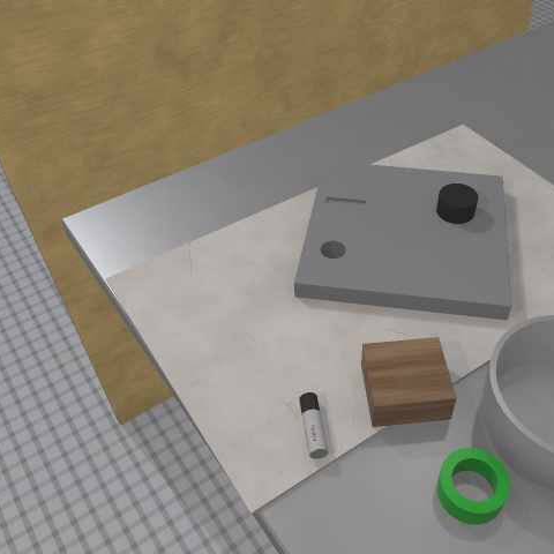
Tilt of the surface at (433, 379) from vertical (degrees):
90
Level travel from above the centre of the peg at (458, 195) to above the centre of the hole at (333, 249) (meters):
0.13
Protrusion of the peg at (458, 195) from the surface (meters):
0.02
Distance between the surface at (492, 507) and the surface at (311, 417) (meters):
0.14
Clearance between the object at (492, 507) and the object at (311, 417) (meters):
0.08
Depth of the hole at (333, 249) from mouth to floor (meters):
0.02
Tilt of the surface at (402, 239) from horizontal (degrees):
0
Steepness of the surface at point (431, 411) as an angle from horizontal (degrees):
90
